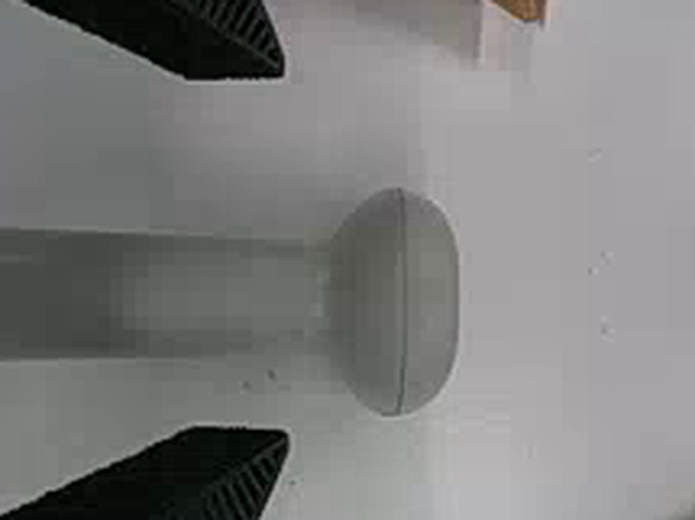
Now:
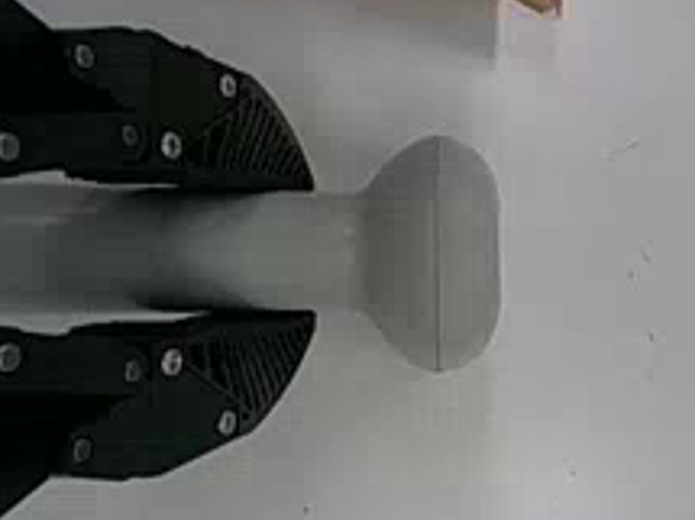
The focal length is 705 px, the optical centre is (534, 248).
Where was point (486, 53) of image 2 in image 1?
[470, 55]
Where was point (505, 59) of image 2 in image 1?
[487, 62]
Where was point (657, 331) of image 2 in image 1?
[609, 323]
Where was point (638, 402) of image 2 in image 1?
[589, 388]
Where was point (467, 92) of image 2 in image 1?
[451, 92]
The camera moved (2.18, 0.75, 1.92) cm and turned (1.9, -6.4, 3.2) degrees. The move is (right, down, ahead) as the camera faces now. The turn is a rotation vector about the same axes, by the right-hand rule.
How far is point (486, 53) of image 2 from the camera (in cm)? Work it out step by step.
In image 1: (470, 55)
Lens distortion: small
With the camera's turn undone = (470, 55) rotated by (-1.9, 6.4, -3.2) degrees = (539, 82)
Shift in x = 539 - 486 = 53 px
Pixels from centre = 539 - 534 = 5 px
Depth = (focal length * move right - pixels from centre * move ahead) / shift = (705 * 2.18 - 5 * 1.92) / 53 = (1536.9 - 9.6) / 53 = 1527.3 / 53 = 28.8 cm
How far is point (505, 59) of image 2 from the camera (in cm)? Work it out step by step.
In image 1: (487, 62)
Lens distortion: small
With the camera's turn undone = (487, 62) rotated by (-1.9, 6.4, -3.2) degrees = (556, 88)
Shift in x = 556 - 505 = 51 px
Pixels from centre = 556 - 534 = 22 px
Depth = (focal length * move right - pixels from centre * move ahead) / shift = (705 * 2.18 - 22 * 1.92) / 51 = (1536.9 - 42.24) / 51 = 1494.66 / 51 = 29.3 cm
